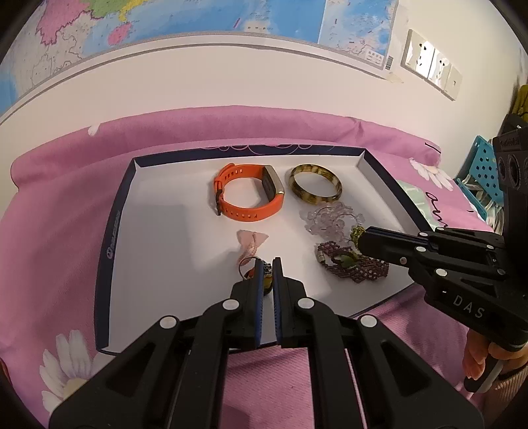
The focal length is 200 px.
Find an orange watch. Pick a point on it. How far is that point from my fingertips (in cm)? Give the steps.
Where the fingertips would meet: at (265, 265), depth: about 13.1 cm
Orange watch: at (272, 185), depth: about 18.5 cm
Forward = object depth - fingertip depth = 18.5 - 13.1 = 5.4 cm
Right of the fingertips: about 0.6 cm
Down from the fingertips: about -6.0 cm
Total distance = sqrt(forward^2 + right^2 + down^2) = sqrt(5.4^2 + 0.6^2 + (-6.0)^2) = 8.1 cm
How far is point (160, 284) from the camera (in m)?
0.127
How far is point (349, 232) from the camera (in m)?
0.182
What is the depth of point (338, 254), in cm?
16.3
